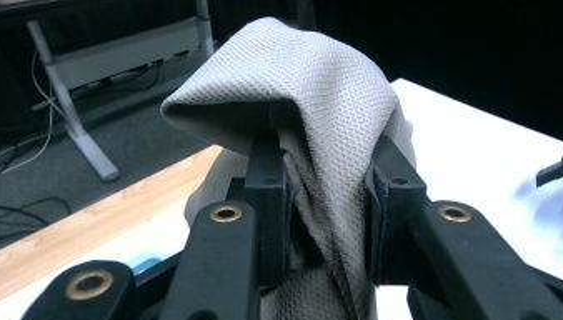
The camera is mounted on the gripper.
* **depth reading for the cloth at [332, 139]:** 0.090 m
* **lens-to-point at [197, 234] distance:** 0.068 m
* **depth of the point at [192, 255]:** 0.063 m
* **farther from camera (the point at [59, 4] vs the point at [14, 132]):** the point at [14, 132]
